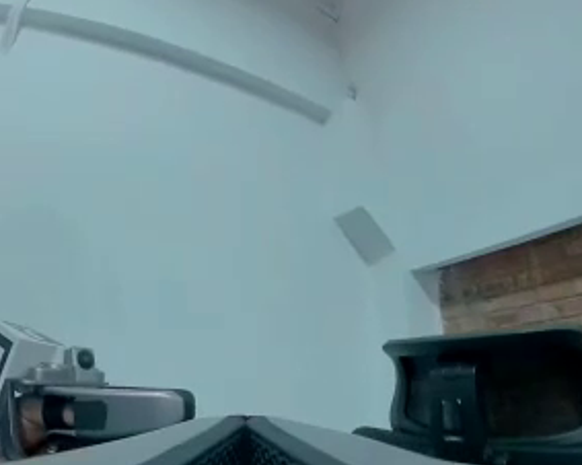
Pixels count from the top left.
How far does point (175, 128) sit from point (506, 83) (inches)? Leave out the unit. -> 44.8
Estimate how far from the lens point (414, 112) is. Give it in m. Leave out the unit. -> 1.254
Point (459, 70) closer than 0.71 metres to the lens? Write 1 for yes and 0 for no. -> 0
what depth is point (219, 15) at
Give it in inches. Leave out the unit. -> 47.2
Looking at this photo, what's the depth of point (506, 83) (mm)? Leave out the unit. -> 955
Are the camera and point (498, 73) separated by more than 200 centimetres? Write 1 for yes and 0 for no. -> 0
